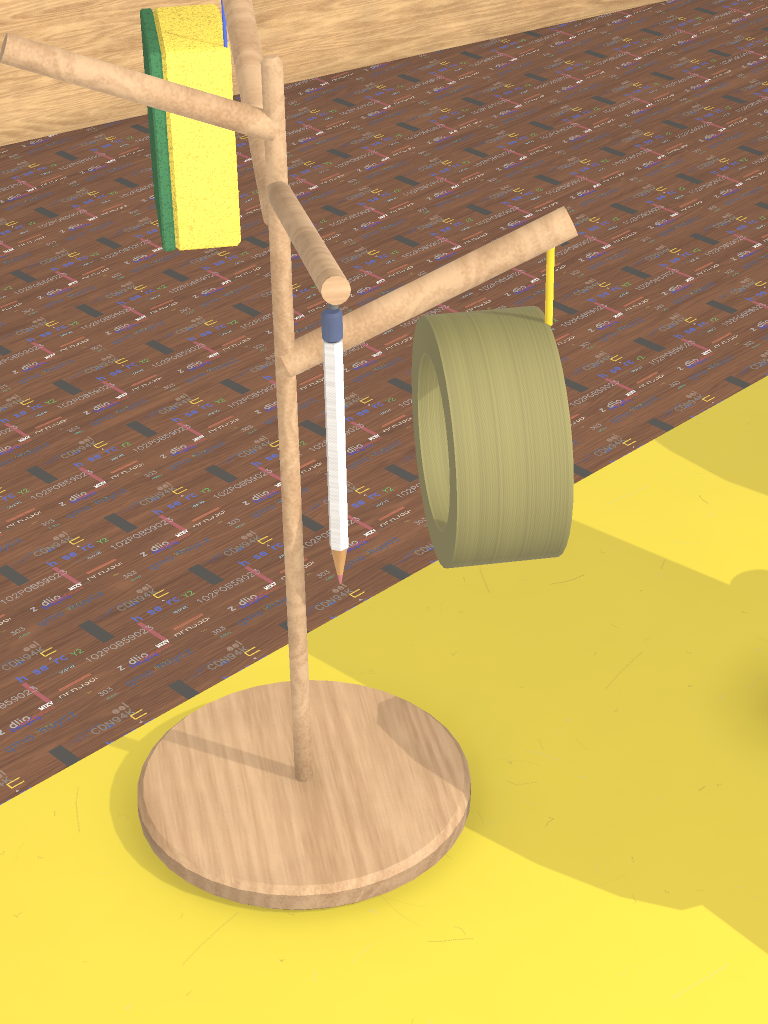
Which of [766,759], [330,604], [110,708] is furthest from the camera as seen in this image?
[330,604]

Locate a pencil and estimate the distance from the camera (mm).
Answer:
(335,435), 726 mm

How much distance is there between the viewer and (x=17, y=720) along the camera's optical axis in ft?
7.820

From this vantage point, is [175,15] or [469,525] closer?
[469,525]

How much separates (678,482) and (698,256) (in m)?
2.181

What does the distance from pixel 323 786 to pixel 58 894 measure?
12.9cm

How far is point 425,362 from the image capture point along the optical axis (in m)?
0.925

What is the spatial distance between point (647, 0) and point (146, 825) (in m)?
3.620

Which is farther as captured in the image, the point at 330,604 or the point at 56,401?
the point at 56,401

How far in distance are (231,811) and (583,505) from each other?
13.02 inches

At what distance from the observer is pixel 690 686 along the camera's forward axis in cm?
106.6

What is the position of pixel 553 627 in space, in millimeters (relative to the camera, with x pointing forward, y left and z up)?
(1110, -87, -60)

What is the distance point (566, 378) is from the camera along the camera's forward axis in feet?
9.929

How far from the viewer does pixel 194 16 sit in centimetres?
101.8

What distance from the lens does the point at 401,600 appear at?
113.3cm

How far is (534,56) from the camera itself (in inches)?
161.44

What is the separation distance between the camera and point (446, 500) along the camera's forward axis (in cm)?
94.0

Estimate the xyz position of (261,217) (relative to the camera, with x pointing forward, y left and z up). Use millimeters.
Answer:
(3500, 199, 479)
